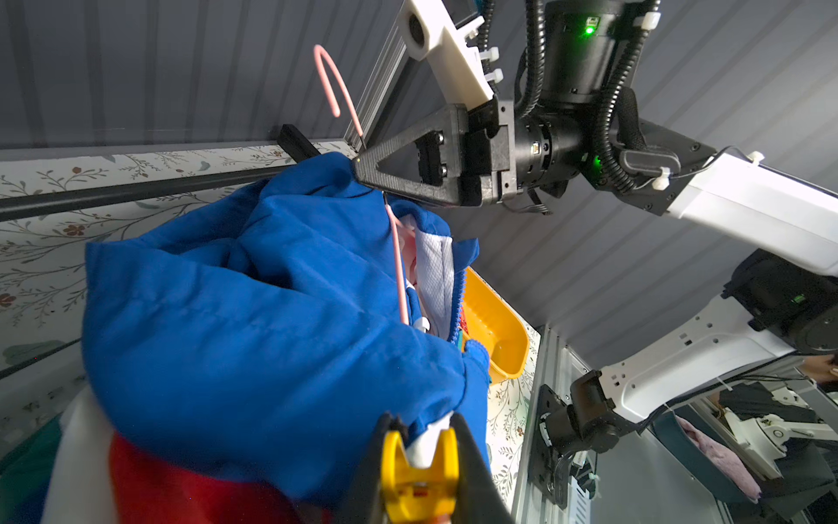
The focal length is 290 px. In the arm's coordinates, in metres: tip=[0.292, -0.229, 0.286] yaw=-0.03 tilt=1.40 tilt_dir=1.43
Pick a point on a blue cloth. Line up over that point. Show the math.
Blue cloth: pixel (251, 352)
Spot straight below the gripper: (419, 427)
Gap right in the image ~ -0.057 m
Gap up in the image ~ 0.035 m
Image right, in the arm's axes = (cos(yaw), sin(yaw)) = (cos(-0.03), sin(-0.03)) = (1.000, -0.030)
Image up, in the arm's axes = (-sin(yaw), cos(yaw)) = (0.030, 1.000)
Move = gap right * image right + gap up * image up = -0.057 * (1.000, -0.030) + 0.035 * (0.030, 1.000) = (-0.056, 0.037) m
Target = tip + move = (0.292, -0.229) + (-0.056, 0.037) = (0.236, -0.192) m
Distance to move = sqrt((-0.056)**2 + 0.037**2) = 0.067 m
Lined up before moving (within 0.02 m)? 0.067 >= 0.02, so no
